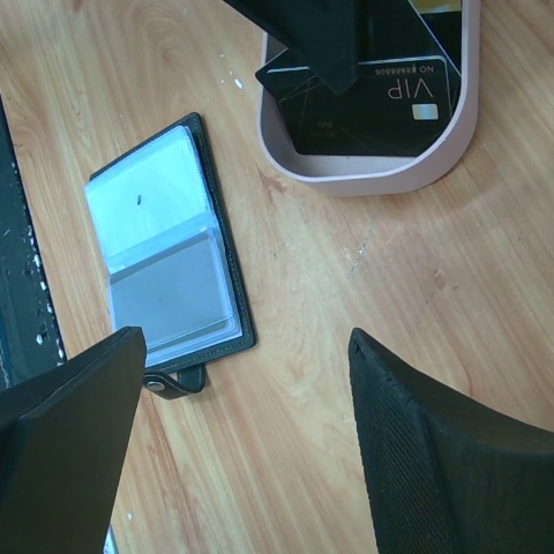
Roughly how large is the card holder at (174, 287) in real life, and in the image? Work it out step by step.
Actual size ~ 16.2 cm
Opposite edges: (141, 144), (198, 390)
Size in the image = sqrt((198 - 141)**2 + (390 - 144)**2) = 253 px
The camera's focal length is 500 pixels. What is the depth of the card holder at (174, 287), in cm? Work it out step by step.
Distance = focal length * actual size / size in the image = 500 * 16.2 / 253 = 32.0 cm
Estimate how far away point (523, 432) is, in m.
0.074
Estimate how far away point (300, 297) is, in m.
0.278
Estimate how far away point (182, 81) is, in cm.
34.1
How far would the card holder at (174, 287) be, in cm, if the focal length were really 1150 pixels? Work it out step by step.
Distance = focal length * actual size / size in the image = 1150 * 16.2 / 253 = 73.6 cm
